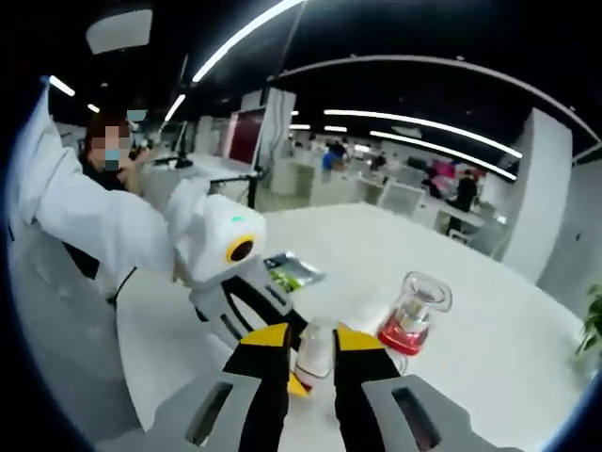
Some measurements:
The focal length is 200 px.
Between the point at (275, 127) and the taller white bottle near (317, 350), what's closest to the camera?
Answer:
the taller white bottle near (317, 350)
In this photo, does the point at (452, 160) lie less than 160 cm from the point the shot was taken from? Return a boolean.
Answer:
false
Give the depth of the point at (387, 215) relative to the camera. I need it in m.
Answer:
0.984 m
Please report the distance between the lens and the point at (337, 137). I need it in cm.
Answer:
439.5 cm
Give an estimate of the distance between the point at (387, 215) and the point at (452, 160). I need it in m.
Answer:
3.874 m
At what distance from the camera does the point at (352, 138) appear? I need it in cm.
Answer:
431.1 cm
